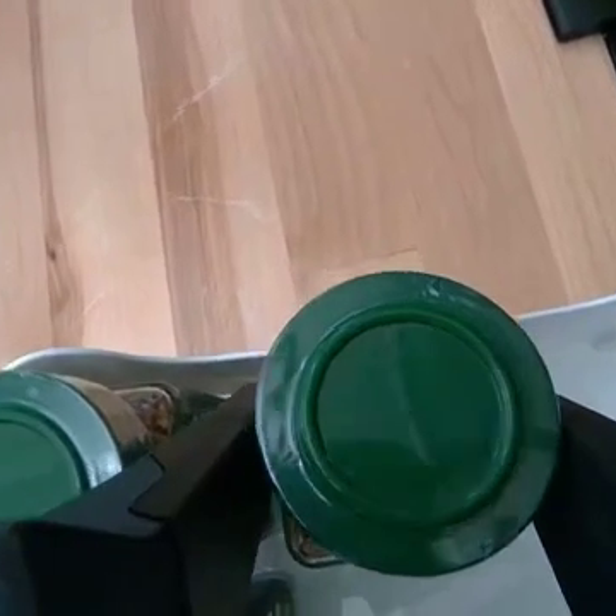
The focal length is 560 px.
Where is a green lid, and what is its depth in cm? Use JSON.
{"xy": [408, 404], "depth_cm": 7.8}
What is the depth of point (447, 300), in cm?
8.1
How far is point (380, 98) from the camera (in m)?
0.218
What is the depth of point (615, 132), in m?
0.207
